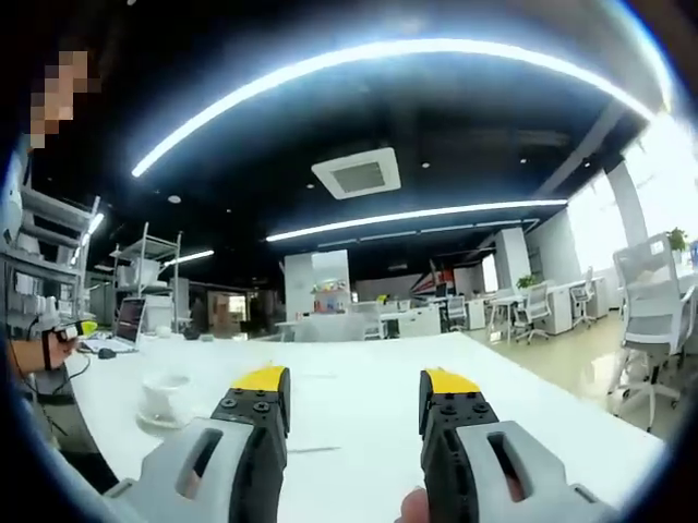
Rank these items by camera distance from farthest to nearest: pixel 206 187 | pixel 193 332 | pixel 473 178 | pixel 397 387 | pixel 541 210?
1. pixel 541 210
2. pixel 473 178
3. pixel 206 187
4. pixel 193 332
5. pixel 397 387

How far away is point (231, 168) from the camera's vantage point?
8.123ft

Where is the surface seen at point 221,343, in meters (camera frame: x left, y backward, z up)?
(0.802, -1.178, -0.490)

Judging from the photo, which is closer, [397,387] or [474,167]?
[397,387]

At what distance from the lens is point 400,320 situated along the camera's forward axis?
129.86 inches

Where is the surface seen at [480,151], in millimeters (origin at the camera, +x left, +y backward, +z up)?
(-1679, -2462, 1478)

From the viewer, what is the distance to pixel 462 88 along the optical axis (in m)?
1.557

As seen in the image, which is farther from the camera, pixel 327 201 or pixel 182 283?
pixel 182 283

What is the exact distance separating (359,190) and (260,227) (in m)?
2.249

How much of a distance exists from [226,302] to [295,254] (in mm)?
2150

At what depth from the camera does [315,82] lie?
1543 mm

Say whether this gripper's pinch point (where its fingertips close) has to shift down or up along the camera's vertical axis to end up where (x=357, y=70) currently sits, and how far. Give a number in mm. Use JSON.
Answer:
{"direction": "up", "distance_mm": 1703}

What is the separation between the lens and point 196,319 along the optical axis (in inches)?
179.80

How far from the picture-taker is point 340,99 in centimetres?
177.1

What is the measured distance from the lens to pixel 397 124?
6.954 ft

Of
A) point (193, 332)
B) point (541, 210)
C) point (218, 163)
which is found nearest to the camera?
point (193, 332)

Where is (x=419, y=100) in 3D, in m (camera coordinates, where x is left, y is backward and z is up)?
(-0.642, -1.778, 1.593)

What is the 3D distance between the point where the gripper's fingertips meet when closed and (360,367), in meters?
0.601

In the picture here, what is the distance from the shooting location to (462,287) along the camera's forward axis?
5.236 m

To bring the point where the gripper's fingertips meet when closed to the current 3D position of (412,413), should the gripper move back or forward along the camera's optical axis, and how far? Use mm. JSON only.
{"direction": "forward", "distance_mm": 191}

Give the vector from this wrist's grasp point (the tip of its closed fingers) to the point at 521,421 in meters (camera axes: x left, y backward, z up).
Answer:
(-0.223, -0.070, -0.165)

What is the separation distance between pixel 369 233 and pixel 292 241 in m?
1.744

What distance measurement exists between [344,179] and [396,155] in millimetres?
738

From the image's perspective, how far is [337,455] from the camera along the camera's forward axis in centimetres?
21.4

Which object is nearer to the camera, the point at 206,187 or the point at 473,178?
the point at 206,187

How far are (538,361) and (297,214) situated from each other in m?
4.341

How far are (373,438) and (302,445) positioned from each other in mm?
100
